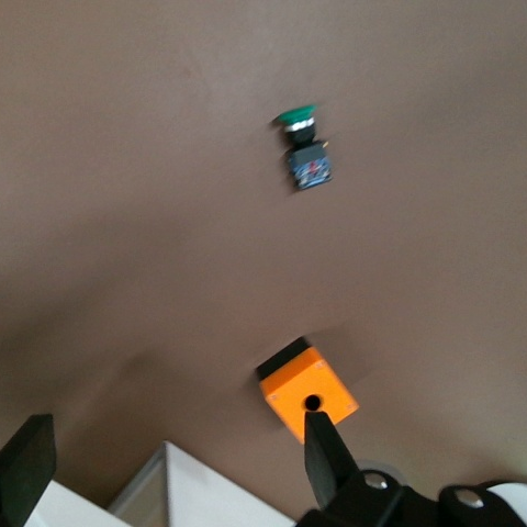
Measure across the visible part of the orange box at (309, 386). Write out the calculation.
Actual size ≈ 7.6 cm
Opposite edges: (275, 412), (332, 370)
Size in pixels = √((332 - 275)² + (412 - 370)²) = 71 px
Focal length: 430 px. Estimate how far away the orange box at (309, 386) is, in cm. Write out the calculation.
Distance = focal length × actual size / size in pixels = 430 × 7.6 / 71 = 46.0 cm
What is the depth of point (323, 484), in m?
0.128
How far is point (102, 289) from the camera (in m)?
0.467
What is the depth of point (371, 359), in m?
0.520
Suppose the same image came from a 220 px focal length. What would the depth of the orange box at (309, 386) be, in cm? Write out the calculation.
Distance = focal length × actual size / size in pixels = 220 × 7.6 / 71 = 23.5 cm
